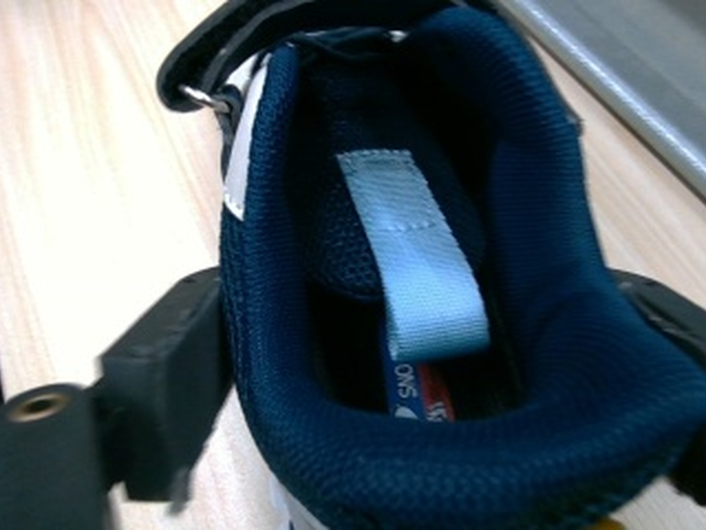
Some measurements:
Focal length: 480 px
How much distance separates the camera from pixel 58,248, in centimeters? 18.1
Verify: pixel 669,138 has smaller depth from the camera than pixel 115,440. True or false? false
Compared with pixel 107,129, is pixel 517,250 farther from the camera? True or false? false
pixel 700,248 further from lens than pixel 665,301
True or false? true
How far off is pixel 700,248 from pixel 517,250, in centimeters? 12.8
